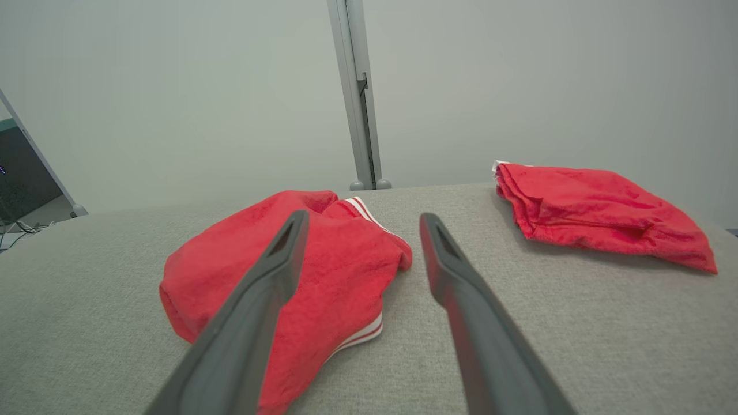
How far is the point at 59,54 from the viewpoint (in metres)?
0.65

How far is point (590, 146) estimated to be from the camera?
1.998 ft

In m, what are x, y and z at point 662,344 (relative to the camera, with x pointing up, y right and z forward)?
(-0.095, 0.198, 0.176)

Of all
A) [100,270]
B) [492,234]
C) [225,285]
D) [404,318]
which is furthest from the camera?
[100,270]

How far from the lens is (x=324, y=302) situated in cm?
18.3

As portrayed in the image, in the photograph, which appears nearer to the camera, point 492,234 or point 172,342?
point 172,342

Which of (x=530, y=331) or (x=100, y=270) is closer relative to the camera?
(x=530, y=331)

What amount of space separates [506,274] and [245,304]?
236 millimetres

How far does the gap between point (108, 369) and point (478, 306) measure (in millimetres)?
294

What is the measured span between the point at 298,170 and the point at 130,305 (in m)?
0.50

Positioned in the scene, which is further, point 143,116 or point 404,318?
point 143,116

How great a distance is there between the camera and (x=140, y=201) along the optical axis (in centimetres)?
85.8

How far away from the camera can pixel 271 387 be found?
6.22 inches

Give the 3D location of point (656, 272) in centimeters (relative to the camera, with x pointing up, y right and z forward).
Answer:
(-5.9, 24.3, 22.5)

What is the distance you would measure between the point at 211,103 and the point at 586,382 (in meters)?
0.80

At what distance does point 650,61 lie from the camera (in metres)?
0.51

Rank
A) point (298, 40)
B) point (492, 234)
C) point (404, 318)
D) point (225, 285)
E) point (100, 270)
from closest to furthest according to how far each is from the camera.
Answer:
point (225, 285), point (404, 318), point (492, 234), point (100, 270), point (298, 40)

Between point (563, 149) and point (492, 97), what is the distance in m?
0.21

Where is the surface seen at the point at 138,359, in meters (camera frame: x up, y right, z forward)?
(-0.125, -0.184, 0.215)

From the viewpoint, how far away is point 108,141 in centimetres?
75.4

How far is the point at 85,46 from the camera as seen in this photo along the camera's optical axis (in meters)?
0.63

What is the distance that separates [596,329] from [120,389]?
34.8 centimetres

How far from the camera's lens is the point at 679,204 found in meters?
0.63
